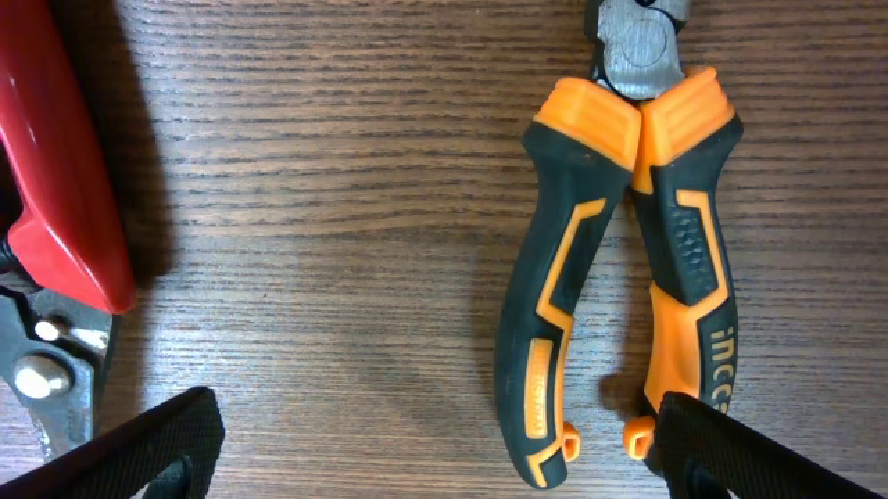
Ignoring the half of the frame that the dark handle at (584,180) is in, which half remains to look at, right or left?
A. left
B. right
A
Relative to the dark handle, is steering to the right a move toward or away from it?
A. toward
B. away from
A
